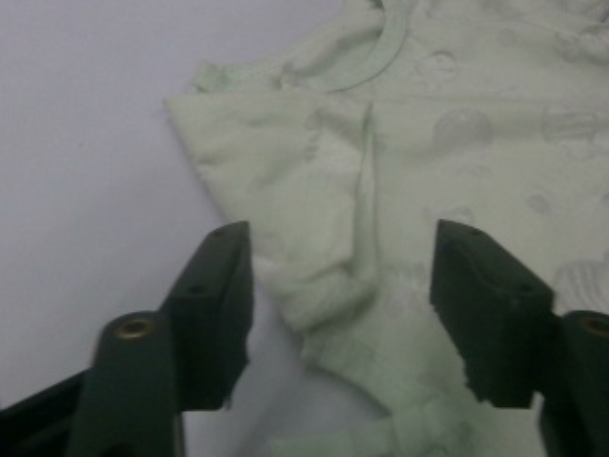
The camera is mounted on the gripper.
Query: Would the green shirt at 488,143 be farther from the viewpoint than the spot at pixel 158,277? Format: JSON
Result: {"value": true}
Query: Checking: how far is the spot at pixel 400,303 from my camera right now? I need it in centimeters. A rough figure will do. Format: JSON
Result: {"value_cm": 13}
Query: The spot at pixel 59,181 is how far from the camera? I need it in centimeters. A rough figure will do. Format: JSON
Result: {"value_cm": 16}
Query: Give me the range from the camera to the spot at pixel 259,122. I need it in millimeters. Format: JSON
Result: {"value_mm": 157}
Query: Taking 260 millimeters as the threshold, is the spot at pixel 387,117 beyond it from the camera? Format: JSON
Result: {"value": false}
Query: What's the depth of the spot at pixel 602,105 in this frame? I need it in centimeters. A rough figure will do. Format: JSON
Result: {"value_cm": 17}
